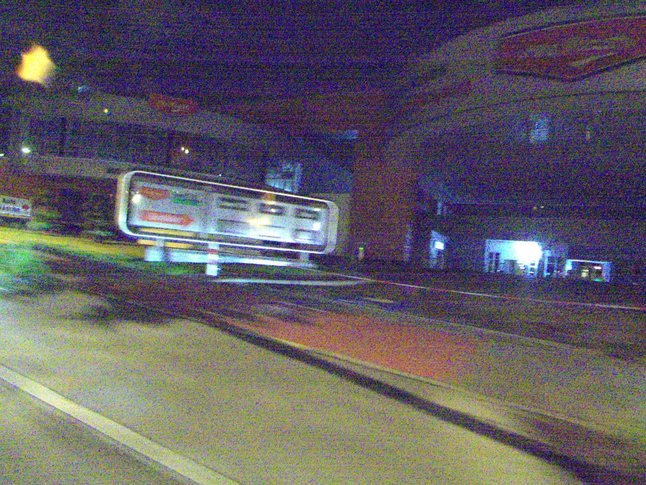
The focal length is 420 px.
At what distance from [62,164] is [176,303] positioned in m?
34.3

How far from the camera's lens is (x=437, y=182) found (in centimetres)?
4957

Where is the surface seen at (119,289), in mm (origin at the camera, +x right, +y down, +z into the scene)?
(-4238, 938, 8594)

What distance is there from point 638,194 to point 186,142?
49.7 meters

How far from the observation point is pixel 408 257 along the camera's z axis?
42817mm

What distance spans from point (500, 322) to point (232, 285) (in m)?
6.71

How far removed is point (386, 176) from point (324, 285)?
31836 mm

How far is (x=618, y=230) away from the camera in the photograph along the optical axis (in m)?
45.8

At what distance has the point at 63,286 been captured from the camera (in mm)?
8389

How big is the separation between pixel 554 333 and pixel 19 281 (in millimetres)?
10644

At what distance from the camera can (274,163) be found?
4928 centimetres

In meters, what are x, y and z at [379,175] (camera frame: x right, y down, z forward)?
(5.83, -6.70, 43.40)

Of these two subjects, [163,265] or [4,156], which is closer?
[163,265]

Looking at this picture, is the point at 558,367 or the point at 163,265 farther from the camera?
the point at 163,265

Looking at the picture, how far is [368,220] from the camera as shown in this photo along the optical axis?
4359 cm

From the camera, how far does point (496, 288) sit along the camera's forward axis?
17.4m

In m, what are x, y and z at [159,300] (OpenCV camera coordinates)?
(-3.06, 1.05, 7.74)

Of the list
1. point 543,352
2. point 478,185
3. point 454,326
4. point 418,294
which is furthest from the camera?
point 478,185

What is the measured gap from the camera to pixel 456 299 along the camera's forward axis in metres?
12.4

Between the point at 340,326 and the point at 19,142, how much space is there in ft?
134

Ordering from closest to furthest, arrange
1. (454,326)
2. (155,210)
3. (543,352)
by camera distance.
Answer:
(543,352)
(454,326)
(155,210)

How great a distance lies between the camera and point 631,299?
54.2 feet

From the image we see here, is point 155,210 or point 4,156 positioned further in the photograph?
point 4,156
